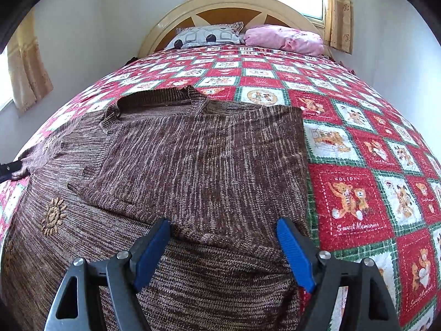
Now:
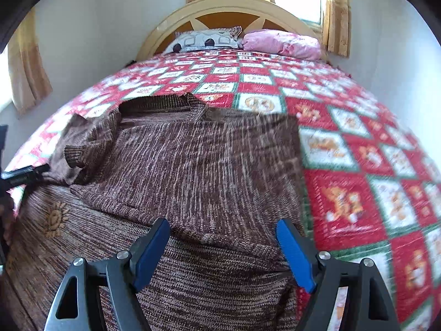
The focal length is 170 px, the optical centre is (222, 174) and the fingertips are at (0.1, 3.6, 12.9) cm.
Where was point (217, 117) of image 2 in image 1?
[219, 110]
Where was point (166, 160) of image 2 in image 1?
[165, 154]
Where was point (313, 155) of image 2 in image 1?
[318, 150]
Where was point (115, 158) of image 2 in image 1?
[113, 153]
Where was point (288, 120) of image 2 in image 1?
[291, 112]
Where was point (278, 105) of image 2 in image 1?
[281, 98]
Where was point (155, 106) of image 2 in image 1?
[155, 100]
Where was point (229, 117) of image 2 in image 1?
[231, 110]
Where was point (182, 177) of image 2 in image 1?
[181, 172]
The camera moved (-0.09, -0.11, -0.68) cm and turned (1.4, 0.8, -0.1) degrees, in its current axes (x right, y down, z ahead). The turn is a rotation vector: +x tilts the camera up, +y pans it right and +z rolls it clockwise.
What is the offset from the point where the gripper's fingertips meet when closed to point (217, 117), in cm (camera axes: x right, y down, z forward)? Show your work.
Same point in image 1: (219, 110)
Lens distortion: small
With the camera's turn undone = (219, 110) rotated by (-1.4, -0.8, 0.1) degrees = (217, 115)
Disparity in y = 115 - 117 = -2 px, too small to triangulate
Depth ≈ 22.3 cm
Right of the camera ≈ -0.6 cm
Down from the camera ≈ -7.8 cm
From the fingertips = (right, down, depth) - fingertips = (-0.6, -7.8, 22.3) - (0.1, 3.6, 12.9) = (-0.7, -11.4, 9.4) cm
Between the fingers? no
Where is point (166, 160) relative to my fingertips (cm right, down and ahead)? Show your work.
Same point in image 1: (165, 154)
Lens distortion: small
With the camera's turn undone = (165, 154) rotated by (-1.4, -0.8, 0.1) degrees = (163, 158)
Disparity in x = 163 - 166 = -3 px, too small to triangulate
Depth ≈ 16.6 cm
Right of the camera ≈ -5.6 cm
Down from the camera ≈ -1.5 cm
From the fingertips = (right, down, depth) - fingertips = (-5.6, -1.5, 16.6) - (0.1, 3.6, 12.9) = (-5.7, -5.1, 3.7) cm
Between the fingers? no
